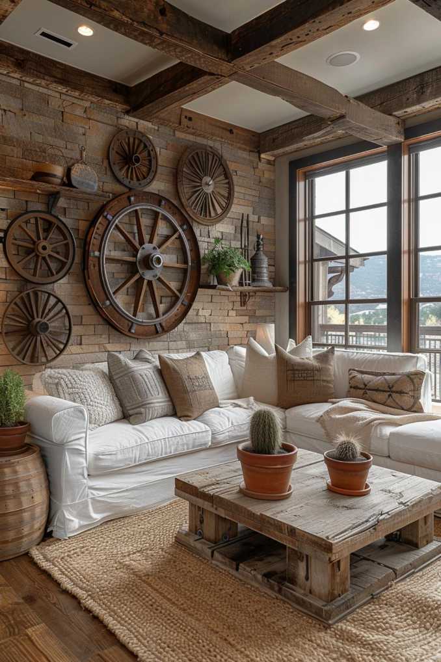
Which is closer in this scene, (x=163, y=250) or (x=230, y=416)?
(x=230, y=416)

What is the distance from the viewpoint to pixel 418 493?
7.26 feet

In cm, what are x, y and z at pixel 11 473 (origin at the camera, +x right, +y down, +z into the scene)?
(-97, 66, 240)

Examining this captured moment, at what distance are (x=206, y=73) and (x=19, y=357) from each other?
6.99 feet

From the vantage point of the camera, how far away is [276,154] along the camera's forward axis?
16.4 feet

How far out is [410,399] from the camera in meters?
3.36

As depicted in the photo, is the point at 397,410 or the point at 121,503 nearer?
the point at 121,503

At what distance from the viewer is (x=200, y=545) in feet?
7.73

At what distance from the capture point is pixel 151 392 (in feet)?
10.9

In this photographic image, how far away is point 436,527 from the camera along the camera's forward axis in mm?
2727

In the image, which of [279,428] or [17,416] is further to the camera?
[17,416]

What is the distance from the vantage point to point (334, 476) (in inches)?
86.3

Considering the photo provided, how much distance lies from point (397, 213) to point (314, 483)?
268 cm

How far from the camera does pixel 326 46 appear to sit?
10.7 ft

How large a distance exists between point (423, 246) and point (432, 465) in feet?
6.70

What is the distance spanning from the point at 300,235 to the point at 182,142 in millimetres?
1412

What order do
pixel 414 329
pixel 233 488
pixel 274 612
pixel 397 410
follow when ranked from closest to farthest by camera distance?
1. pixel 274 612
2. pixel 233 488
3. pixel 397 410
4. pixel 414 329

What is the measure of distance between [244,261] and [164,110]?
4.61 ft

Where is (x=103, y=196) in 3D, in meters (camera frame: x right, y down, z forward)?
(-0.82, -0.94, 3.65)

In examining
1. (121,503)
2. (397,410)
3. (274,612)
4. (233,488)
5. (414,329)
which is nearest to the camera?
(274,612)

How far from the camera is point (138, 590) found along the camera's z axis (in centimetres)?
210

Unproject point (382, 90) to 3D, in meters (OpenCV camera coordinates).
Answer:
(1.23, -1.83, 3.93)

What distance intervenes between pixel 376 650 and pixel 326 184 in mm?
3931
